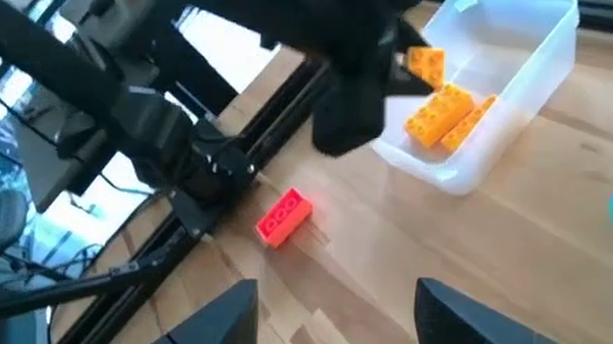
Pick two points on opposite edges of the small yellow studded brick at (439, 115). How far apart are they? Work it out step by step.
Actual span ≈ 6.5 cm
Edge pixels: (415, 138), (465, 92)
Apparent span = √((465 - 415)² + (138 - 92)²) = 68 px
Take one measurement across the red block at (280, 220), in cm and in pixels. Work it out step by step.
Actual span ≈ 6.5 cm
Edge pixels: (263, 240), (302, 198)
Apparent span = √((302 - 263)² + (240 - 198)²) = 57 px
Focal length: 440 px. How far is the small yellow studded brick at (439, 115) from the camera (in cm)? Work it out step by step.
Depth = focal length × actual span / apparent span = 440 × 6.5 / 68 = 42.1 cm
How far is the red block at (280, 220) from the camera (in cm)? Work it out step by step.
Depth = focal length × actual span / apparent span = 440 × 6.5 / 57 = 50.2 cm
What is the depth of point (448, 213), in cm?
40.4
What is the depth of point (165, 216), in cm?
67.3
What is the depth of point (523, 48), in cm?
44.0
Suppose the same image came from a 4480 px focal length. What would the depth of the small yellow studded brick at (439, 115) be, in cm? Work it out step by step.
Depth = focal length × actual span / apparent span = 4480 × 6.5 / 68 = 428.2 cm
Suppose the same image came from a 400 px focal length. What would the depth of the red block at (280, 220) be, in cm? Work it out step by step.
Depth = focal length × actual span / apparent span = 400 × 6.5 / 57 = 45.6 cm
